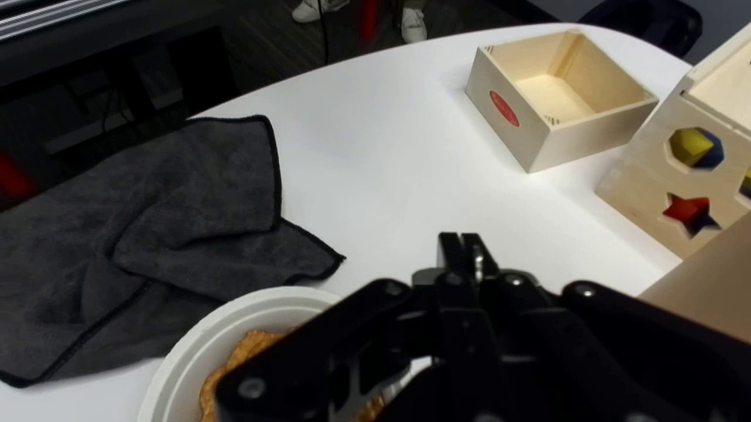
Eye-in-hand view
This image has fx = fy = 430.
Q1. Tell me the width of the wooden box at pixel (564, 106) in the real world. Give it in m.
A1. 0.149 meters

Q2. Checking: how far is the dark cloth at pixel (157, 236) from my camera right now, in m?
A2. 0.340 meters

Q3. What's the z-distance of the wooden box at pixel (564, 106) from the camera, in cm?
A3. 49.4 centimeters

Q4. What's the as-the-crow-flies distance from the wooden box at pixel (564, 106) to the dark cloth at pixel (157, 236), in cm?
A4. 44.0 centimeters

